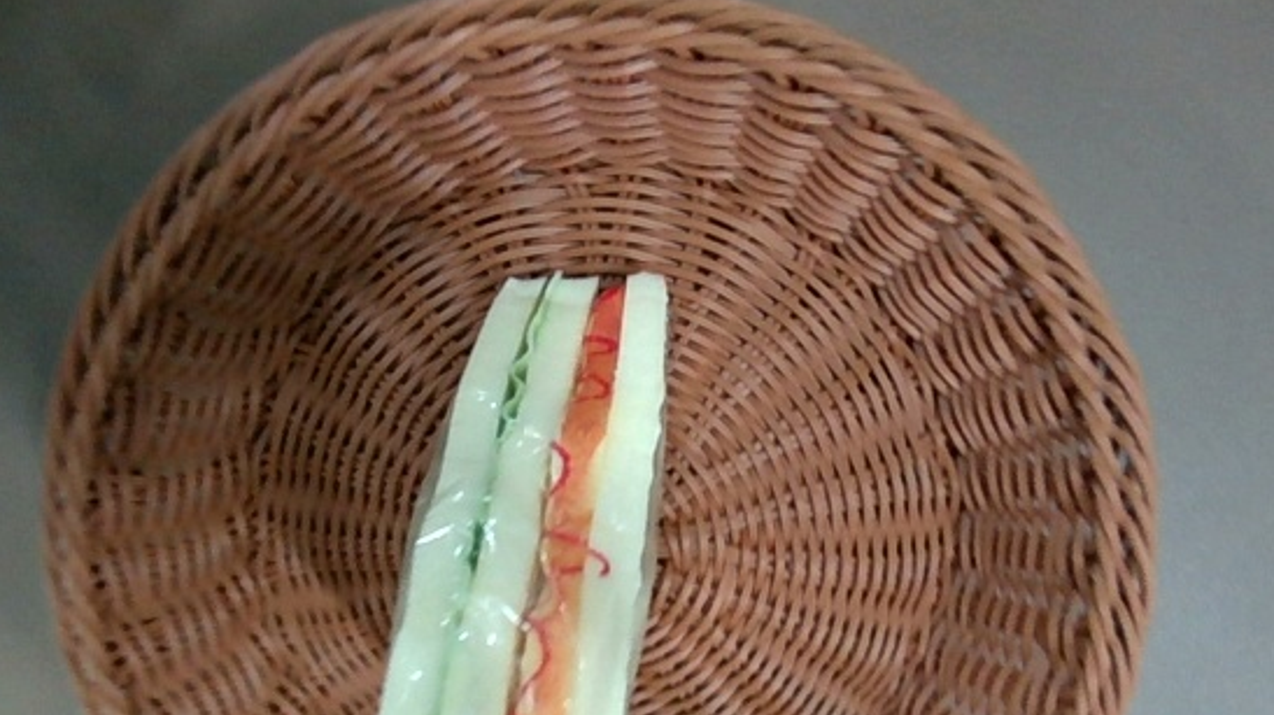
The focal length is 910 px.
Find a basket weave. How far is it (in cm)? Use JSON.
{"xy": [909, 539], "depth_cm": 27.2}
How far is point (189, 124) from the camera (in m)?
0.268
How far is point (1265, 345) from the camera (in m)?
0.271
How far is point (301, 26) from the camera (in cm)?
26.2
